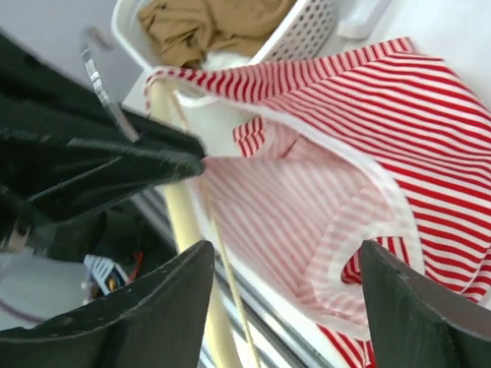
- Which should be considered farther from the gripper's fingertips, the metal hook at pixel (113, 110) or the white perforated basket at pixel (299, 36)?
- The white perforated basket
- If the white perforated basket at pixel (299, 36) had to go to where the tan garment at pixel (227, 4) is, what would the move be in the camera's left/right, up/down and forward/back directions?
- 3.4 inches left, 2.5 inches up and 2.1 inches forward
